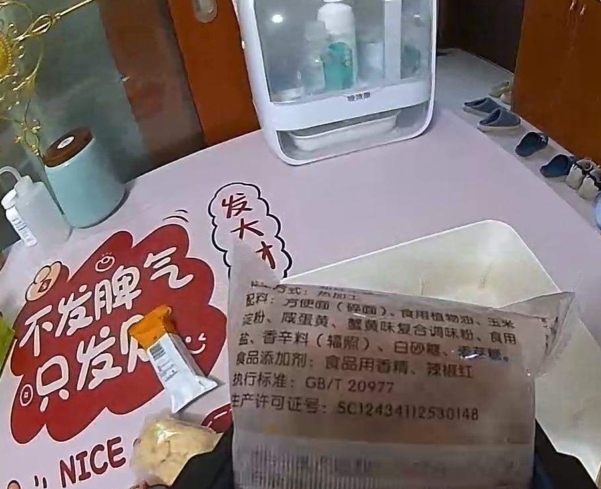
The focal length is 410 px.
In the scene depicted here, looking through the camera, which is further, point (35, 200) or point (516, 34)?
point (516, 34)

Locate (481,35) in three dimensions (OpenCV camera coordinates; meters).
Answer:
(1.279, -1.671, 2.648)

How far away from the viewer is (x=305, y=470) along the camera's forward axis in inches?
3.01

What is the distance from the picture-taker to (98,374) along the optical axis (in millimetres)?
417

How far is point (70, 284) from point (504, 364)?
595 mm

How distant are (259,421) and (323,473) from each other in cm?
1.7

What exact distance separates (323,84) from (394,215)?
0.210 metres

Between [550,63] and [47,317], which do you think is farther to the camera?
[550,63]

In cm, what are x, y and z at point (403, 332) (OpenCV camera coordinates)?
(2.3, 2.0, 8.9)

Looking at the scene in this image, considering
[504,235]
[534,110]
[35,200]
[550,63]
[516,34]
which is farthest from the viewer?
[516,34]

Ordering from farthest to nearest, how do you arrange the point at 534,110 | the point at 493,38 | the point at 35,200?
the point at 493,38 > the point at 534,110 > the point at 35,200

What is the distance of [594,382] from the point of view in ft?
0.819

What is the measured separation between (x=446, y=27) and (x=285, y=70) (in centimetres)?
301.6

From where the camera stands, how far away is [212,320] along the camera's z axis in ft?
1.450

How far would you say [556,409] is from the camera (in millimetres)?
294

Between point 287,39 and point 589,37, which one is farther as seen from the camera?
point 589,37

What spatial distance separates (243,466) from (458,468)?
0.047 meters

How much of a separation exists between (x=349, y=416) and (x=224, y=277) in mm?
414

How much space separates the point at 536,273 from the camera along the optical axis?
1.029 feet

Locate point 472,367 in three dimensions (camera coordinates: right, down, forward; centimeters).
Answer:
(3.9, 2.8, 8.4)

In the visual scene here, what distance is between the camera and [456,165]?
1.852 feet

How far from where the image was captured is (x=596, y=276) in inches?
15.27

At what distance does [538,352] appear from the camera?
0.087 m
